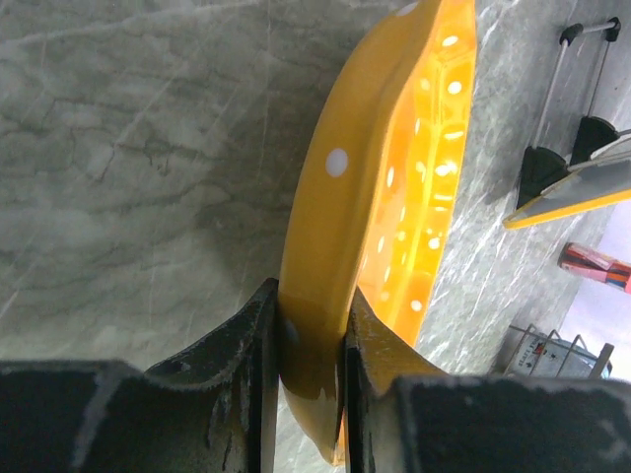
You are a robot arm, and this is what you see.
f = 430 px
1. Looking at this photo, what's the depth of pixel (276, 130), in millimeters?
177 mm
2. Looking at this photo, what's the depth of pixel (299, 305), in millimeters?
114 mm
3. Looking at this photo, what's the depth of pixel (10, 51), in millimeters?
110 mm
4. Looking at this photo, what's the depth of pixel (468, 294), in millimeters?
409 mm
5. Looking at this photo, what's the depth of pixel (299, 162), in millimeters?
192 mm
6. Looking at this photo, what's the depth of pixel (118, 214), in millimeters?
144 mm
